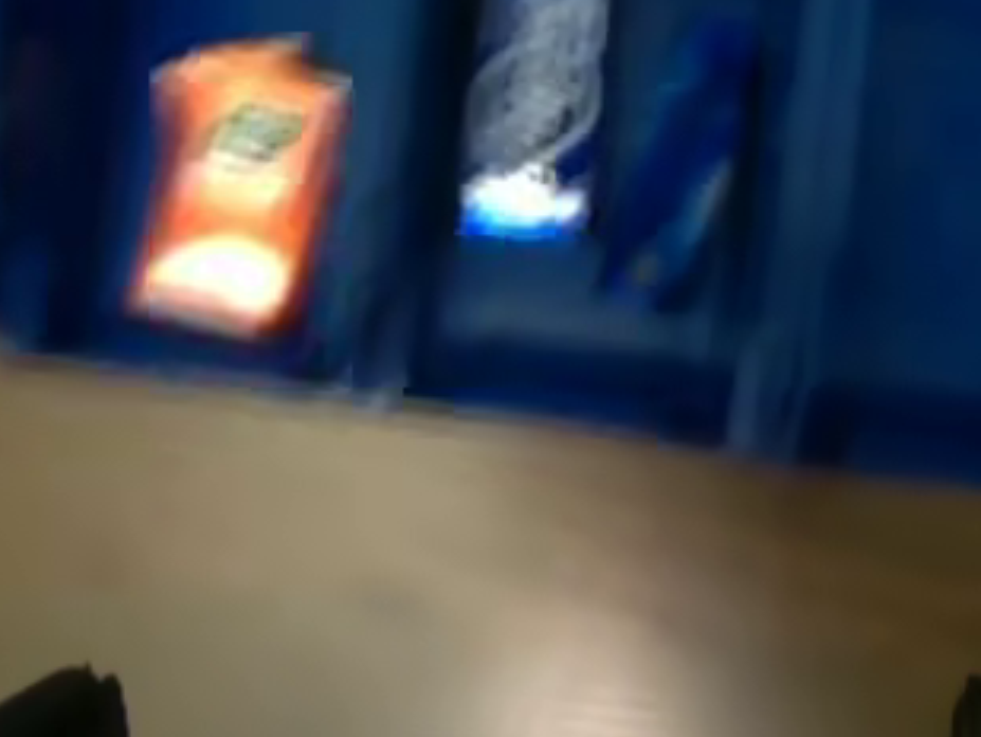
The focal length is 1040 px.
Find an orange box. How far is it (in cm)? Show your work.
Position in the image: (249, 106)
Opposite edges: (226, 331), (256, 44)
Apparent span = sqrt((256 - 226)**2 + (331 - 44)**2) = 289 px
True span ~ 7.5 cm
Depth = focal length * true span / apparent span = 1040 * 7.5 / 289 = 27.0 cm
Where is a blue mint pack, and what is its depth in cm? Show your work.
Position in the image: (538, 81)
Opposite edges: (467, 98), (601, 107)
Apparent span = sqrt((601 - 467)**2 + (107 - 98)**2) = 134 px
True span ~ 3.6 cm
Depth = focal length * true span / apparent span = 1040 * 3.6 / 134 = 27.9 cm
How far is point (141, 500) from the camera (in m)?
0.310
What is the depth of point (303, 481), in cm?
30.8
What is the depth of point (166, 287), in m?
0.268
